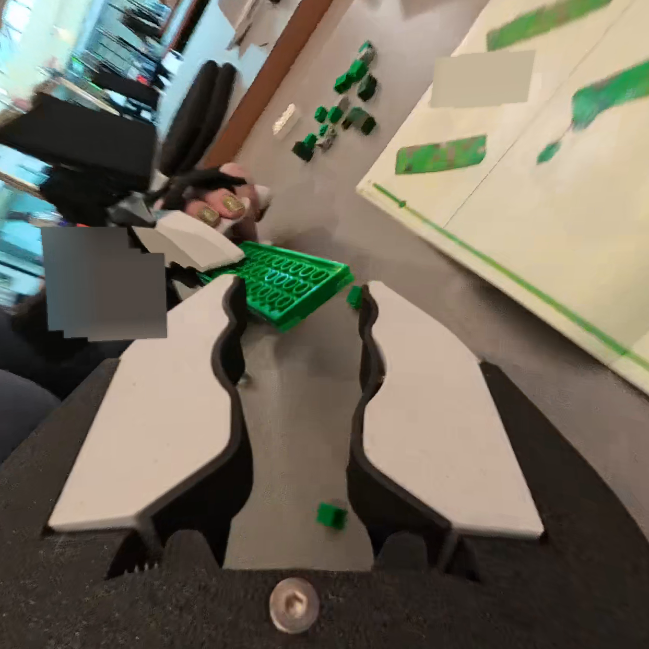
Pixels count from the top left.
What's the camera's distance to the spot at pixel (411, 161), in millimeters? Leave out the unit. 245
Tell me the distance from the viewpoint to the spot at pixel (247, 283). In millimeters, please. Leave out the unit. 174
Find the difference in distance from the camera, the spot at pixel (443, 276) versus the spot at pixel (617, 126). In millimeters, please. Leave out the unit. 54
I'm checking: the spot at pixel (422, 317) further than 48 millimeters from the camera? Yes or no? Yes
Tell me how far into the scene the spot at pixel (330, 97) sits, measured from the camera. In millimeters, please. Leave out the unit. 374
